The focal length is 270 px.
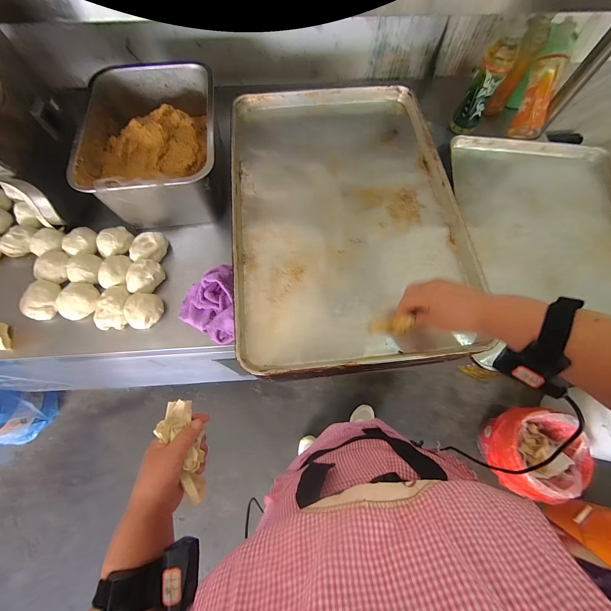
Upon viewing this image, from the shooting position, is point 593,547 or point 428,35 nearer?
point 428,35

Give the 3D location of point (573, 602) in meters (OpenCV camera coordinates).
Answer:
(0.141, 0.156, 0.144)

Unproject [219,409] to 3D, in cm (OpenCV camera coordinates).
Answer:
(-40.5, 49.3, 129.3)

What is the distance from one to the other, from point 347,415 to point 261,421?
40.1 centimetres

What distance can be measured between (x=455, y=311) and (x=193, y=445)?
383 millimetres

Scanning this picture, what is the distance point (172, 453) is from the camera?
343mm

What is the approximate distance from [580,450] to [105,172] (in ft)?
5.548

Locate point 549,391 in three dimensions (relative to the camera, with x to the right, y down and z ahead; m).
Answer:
(0.289, 0.102, 0.324)

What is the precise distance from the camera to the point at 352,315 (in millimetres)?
457

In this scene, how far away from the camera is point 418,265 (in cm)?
48.7

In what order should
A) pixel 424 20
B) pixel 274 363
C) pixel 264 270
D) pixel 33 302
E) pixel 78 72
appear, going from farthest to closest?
pixel 78 72, pixel 424 20, pixel 33 302, pixel 264 270, pixel 274 363

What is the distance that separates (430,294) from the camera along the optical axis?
360 mm

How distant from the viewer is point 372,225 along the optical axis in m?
0.511

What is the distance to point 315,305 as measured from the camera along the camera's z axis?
18.27 inches

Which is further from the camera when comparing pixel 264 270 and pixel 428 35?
pixel 428 35

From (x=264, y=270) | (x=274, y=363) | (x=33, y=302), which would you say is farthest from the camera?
(x=33, y=302)

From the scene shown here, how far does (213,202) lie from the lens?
614 mm

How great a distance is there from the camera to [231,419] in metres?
1.283

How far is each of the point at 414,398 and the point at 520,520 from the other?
118.6 cm

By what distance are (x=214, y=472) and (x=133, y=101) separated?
140.1 centimetres

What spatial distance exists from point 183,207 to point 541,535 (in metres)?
0.686

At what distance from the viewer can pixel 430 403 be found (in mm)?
1280

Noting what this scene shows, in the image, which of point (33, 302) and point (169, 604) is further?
point (33, 302)
